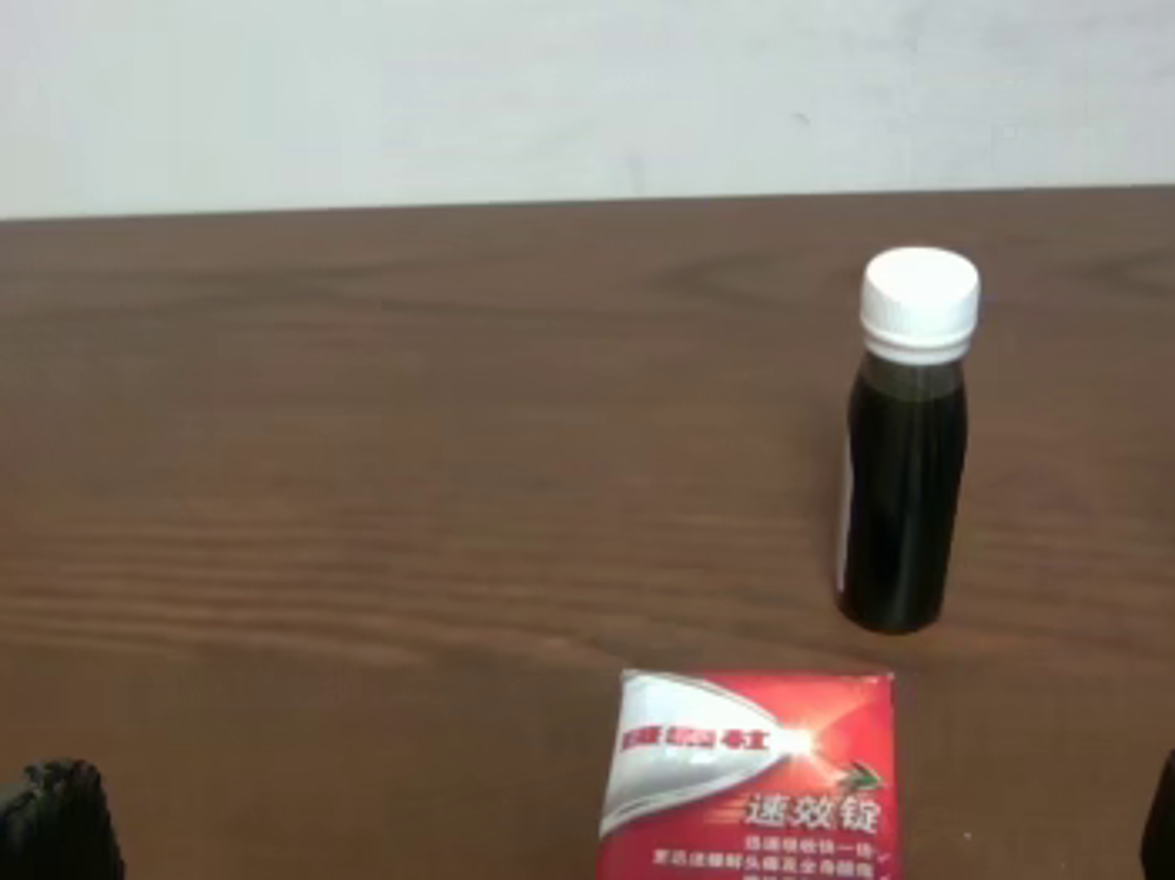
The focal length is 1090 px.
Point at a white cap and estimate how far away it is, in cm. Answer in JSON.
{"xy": [918, 282], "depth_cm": 27.4}
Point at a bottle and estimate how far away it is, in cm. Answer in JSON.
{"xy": [905, 460], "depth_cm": 29.8}
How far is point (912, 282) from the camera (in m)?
0.275
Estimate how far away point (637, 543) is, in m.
0.371
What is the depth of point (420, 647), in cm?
33.8
